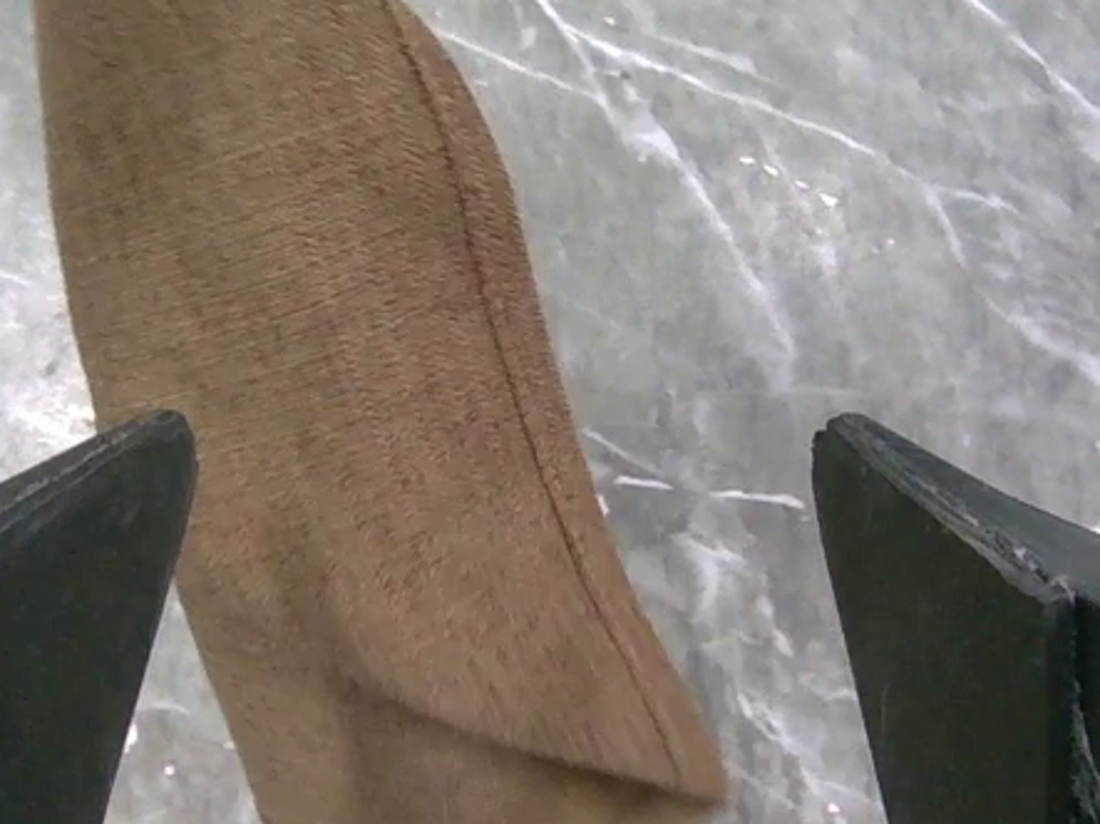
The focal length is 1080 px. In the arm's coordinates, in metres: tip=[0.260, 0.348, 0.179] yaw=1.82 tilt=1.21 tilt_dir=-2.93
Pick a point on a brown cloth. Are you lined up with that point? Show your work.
Brown cloth: pixel (468, 686)
Going straight down, the gripper lands at: (488, 492)
Error right in the picture ≈ -0.002 m
Error up in the picture ≈ -0.032 m
Picture right, in the arm's axes = (cos(yaw), sin(yaw)) = (cos(1.82), sin(1.82)) = (-0.247, 0.969)
Picture up, in the arm's axes = (-sin(yaw), cos(yaw)) = (-0.969, -0.247)
Move = error right × picture right + error up × picture up = -0.002 × (-0.247, 0.969) + (-0.032) × (-0.969, -0.247) = (0.032, 0.006) m
New position = tip + move = (0.260, 0.348) + (0.032, 0.006) = (0.292, 0.354) m
Length of the move = √(0.032² + 0.006²) = 0.033 m
Lined up (within 0.02 m)? 0.033 ≥ 0.02, so no
